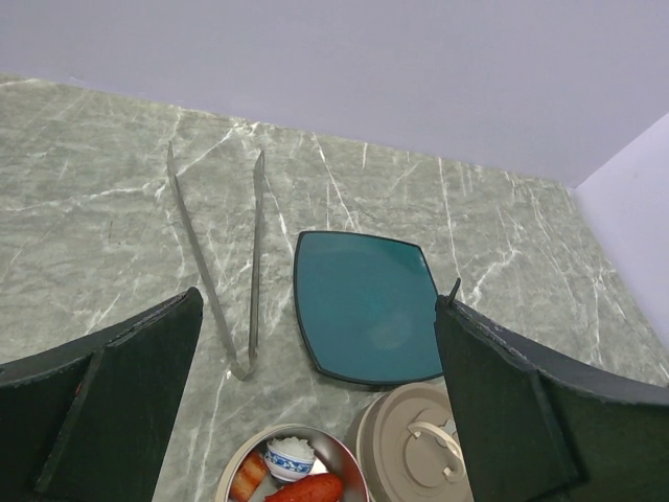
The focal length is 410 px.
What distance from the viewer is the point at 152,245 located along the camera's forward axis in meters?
0.416

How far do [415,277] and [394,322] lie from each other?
0.245ft

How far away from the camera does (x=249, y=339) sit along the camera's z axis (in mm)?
401

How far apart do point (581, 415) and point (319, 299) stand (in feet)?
1.254

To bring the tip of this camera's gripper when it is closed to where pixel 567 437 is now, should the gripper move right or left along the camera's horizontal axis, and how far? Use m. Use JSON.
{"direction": "right", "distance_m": 0.043}

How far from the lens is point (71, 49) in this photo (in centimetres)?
46.4

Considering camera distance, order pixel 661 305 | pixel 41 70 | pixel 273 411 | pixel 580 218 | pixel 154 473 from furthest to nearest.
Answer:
1. pixel 580 218
2. pixel 661 305
3. pixel 41 70
4. pixel 273 411
5. pixel 154 473

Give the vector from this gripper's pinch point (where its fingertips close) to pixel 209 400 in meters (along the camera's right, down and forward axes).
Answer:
(-0.102, 0.110, 0.207)

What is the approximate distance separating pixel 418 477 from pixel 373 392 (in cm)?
10.7

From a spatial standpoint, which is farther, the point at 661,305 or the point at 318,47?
the point at 661,305

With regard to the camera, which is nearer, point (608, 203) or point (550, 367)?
point (550, 367)

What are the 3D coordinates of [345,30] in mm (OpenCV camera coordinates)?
(16, -279, 510)

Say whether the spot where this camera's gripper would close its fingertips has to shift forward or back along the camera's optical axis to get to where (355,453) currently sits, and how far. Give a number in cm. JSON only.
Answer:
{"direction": "forward", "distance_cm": 18.9}

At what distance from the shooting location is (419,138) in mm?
683

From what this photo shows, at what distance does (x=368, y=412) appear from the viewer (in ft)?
1.170

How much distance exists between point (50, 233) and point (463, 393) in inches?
16.06

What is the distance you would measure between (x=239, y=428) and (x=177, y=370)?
10.05 inches

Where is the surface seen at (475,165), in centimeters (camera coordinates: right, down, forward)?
(26.3, -16.3, 75.6)

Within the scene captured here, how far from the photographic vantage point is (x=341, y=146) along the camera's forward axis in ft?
2.061

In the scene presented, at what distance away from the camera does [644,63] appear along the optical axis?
0.638m

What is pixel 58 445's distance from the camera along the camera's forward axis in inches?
2.89

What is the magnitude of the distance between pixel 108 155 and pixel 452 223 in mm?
476

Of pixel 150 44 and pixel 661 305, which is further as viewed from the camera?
pixel 661 305

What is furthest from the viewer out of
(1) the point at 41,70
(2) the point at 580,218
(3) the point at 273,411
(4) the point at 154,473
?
(2) the point at 580,218

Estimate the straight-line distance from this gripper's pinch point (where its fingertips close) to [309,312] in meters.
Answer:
0.278

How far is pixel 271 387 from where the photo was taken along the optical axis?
0.383 m

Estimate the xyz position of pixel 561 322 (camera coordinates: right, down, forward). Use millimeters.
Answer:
(340, 102, 603)
